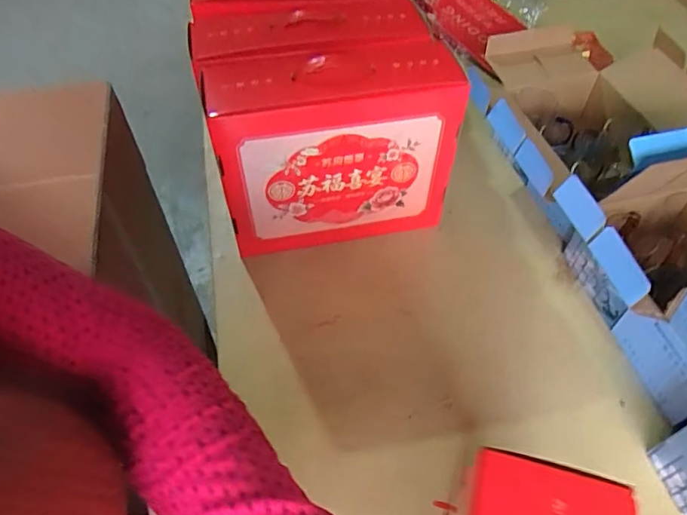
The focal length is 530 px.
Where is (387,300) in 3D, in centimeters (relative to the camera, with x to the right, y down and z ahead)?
(6.5, 6.3, 77.5)

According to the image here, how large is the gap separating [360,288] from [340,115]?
25.8 cm

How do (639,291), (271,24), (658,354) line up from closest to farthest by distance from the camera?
(639,291), (658,354), (271,24)

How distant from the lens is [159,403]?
0.327m

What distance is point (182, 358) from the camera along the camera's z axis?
1.154 feet

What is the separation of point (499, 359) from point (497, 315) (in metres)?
0.069

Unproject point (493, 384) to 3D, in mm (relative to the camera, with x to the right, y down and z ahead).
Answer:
(205, 173, 722)

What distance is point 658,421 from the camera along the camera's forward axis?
0.684 m

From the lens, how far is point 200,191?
1.786 meters

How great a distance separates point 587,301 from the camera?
0.786 meters

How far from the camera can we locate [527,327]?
766 millimetres

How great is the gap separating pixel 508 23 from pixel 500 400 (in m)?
0.876

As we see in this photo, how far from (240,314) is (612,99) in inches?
28.56

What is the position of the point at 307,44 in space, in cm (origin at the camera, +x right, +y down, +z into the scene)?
(-4.8, -28.3, 70.2)

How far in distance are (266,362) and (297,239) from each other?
196mm

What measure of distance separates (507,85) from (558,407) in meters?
0.580

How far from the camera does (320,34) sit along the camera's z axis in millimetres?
715

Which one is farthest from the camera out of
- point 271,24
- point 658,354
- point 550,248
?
point 550,248

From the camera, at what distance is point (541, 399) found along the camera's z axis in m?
0.708

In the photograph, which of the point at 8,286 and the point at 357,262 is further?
the point at 357,262

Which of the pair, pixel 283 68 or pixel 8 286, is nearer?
pixel 8 286

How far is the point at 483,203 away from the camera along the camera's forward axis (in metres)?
0.885

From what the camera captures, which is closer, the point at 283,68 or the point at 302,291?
the point at 283,68
